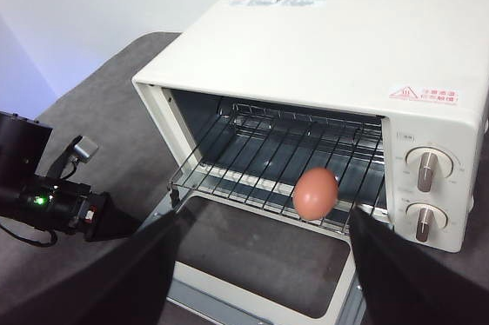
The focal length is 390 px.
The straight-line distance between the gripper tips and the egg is 27.7 cm.
